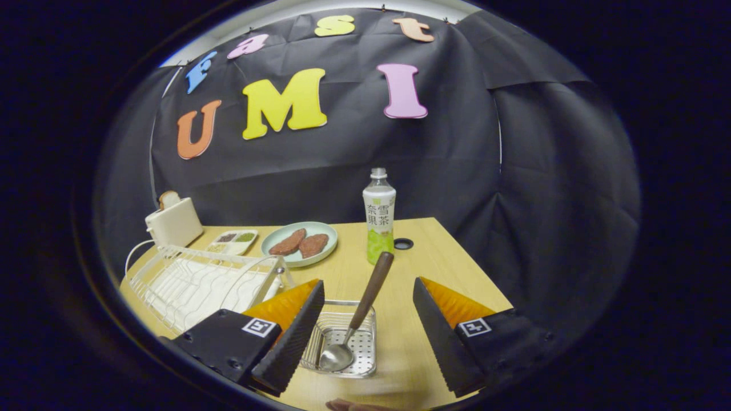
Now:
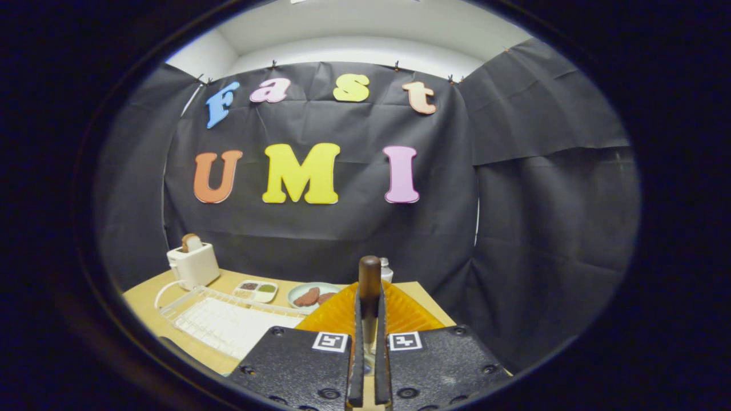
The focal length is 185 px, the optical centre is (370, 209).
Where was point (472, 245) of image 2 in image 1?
[496, 176]
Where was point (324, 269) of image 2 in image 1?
[319, 206]
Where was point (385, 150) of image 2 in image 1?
[379, 68]
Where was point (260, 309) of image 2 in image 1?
[230, 264]
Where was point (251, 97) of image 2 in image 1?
[229, 56]
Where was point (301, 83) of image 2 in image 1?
[279, 33]
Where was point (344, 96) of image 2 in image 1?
[327, 32]
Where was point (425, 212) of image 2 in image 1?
[437, 133]
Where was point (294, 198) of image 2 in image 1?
[277, 128]
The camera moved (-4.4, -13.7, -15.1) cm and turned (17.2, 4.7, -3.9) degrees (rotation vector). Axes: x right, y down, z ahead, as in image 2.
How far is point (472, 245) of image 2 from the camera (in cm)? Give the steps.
Same point in image 1: (496, 176)
Lens distortion: too large to triangulate
Depth: about 85.2 cm
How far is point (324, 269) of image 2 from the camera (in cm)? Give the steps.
Same point in image 1: (319, 206)
Lens distortion: too large to triangulate
Depth: about 77.0 cm
